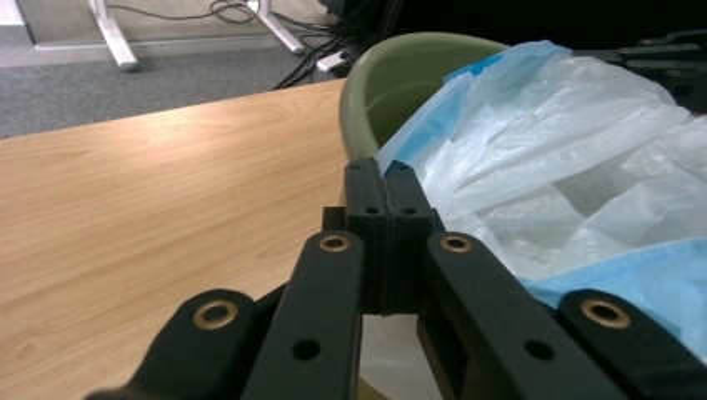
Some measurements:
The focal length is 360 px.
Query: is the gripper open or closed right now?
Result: closed
Query: Which has more distance from the camera: the spot at (369,140) or the spot at (215,217)?
Result: the spot at (215,217)
Query: Estimate depth: the bag located at (576,157).
Result: about 16.2 cm
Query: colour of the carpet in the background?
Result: grey
Query: For this photo, is the spot at (230,50) or the spot at (100,167) closer to the camera?
Result: the spot at (100,167)
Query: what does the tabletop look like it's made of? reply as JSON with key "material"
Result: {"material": "wood or wood-look laminate"}
